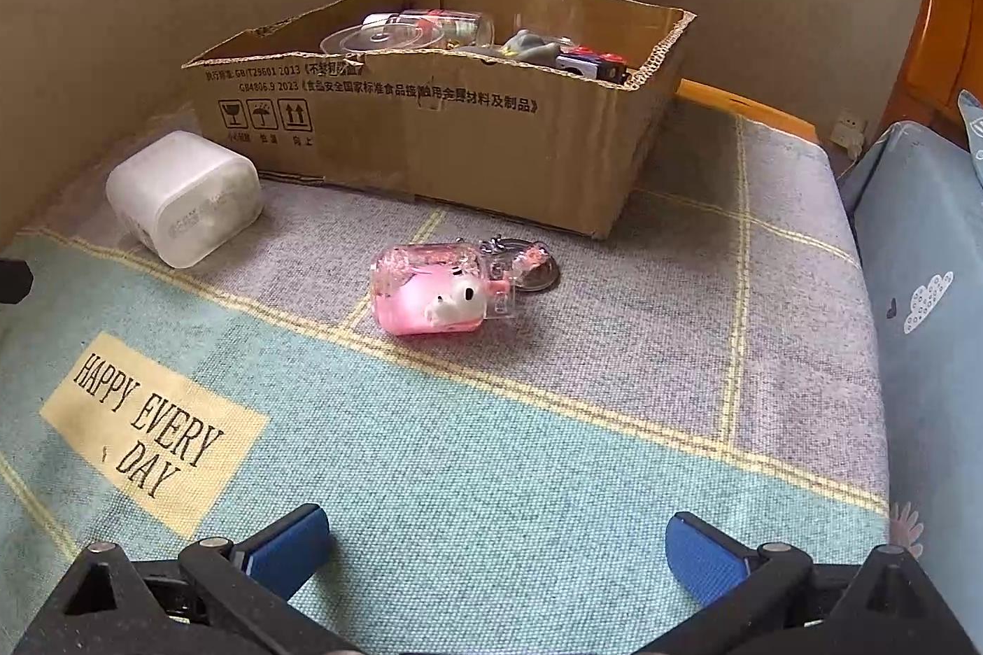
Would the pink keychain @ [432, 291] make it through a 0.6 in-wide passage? nope
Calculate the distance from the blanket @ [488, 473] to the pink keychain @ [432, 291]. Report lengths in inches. approx. 2.5 in
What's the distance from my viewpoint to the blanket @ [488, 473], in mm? approx. 162 mm
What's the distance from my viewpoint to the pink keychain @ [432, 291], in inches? approx. 6.9 in
